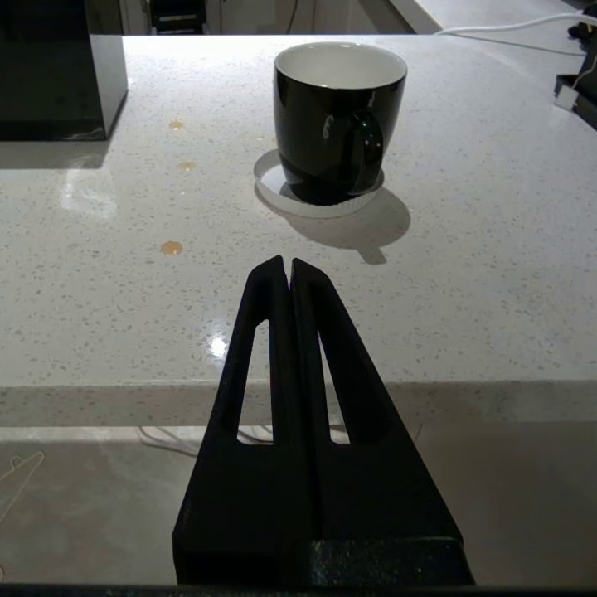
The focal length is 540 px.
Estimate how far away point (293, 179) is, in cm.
40.4
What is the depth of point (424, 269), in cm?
35.7
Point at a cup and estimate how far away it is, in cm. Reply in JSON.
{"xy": [339, 117], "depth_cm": 34.6}
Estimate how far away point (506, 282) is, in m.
0.348
